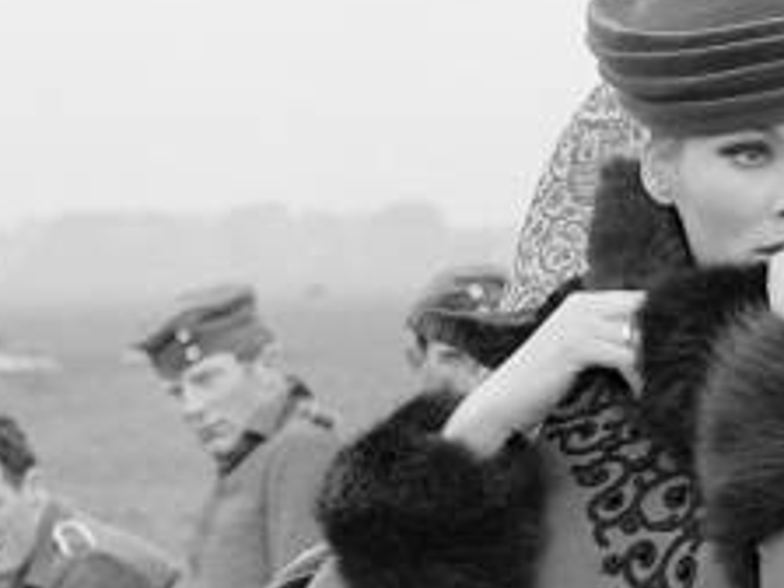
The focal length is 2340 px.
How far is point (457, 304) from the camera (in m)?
5.539
